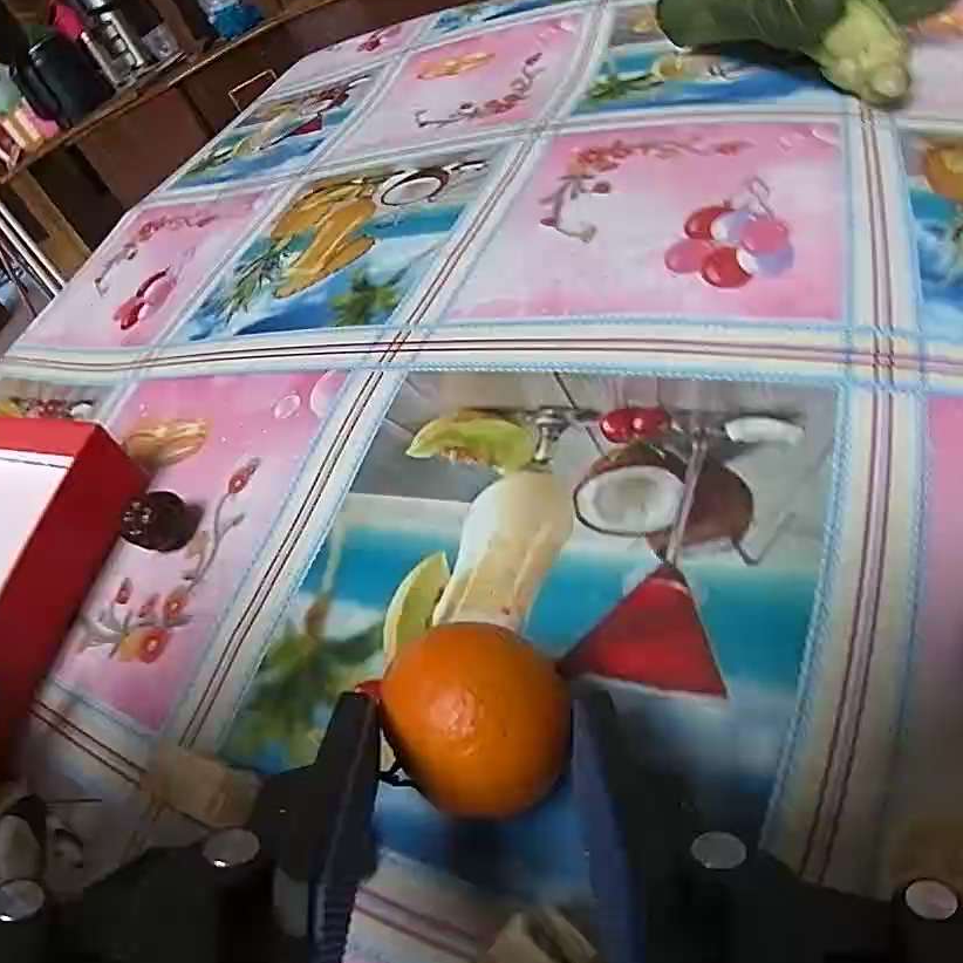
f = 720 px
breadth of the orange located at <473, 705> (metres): 0.030
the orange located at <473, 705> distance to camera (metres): 0.112
